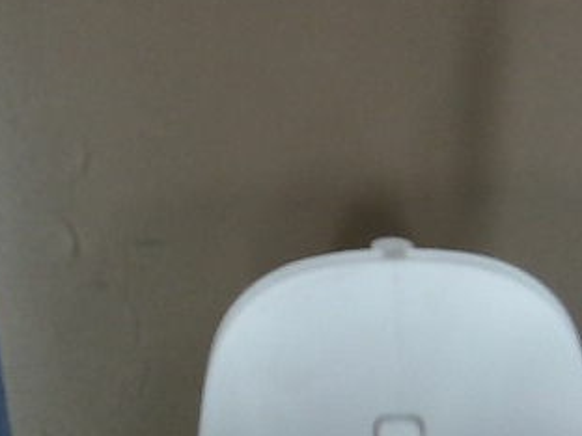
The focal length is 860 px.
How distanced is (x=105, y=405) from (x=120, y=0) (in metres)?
0.082

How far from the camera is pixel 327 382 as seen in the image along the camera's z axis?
132 millimetres

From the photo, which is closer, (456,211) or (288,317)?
(288,317)

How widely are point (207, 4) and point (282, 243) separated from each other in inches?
1.88

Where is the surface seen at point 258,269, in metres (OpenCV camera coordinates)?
(-0.007, 0.010, 0.174)

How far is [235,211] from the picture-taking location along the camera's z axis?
17.1cm

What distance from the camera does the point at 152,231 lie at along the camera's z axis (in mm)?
173

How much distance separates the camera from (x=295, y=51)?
0.535 ft

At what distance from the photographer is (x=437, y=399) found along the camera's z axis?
5.22 inches

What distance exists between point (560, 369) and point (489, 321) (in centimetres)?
1.4

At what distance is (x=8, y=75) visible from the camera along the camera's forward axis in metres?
0.166

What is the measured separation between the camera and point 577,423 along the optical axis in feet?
0.443

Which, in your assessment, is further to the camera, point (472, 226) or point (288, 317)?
point (472, 226)

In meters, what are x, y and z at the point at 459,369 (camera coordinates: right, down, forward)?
(0.026, 0.024, 0.133)

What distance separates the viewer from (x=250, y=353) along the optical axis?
0.435 ft

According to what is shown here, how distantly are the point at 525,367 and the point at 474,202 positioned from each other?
0.044 meters

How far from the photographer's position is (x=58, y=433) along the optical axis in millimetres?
184

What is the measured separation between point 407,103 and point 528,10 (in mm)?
28

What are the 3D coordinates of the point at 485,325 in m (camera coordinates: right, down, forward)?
(0.031, 0.017, 0.134)

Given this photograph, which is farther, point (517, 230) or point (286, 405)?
point (517, 230)
